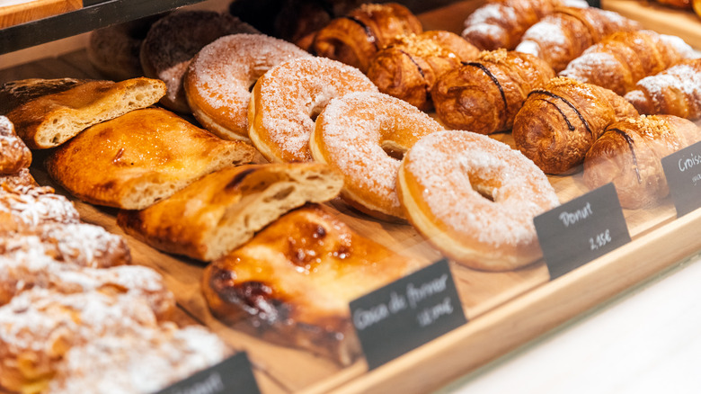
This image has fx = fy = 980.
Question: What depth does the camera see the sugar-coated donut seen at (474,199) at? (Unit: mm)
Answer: About 609 mm from the camera.

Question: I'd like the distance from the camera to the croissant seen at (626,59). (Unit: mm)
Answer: Somewhere near 823 mm.

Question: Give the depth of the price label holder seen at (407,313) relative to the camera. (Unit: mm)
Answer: It's roughly 528 mm from the lens.

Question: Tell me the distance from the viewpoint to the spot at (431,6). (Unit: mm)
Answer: About 951 mm.

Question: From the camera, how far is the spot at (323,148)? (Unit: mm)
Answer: Somewhere near 649 mm.

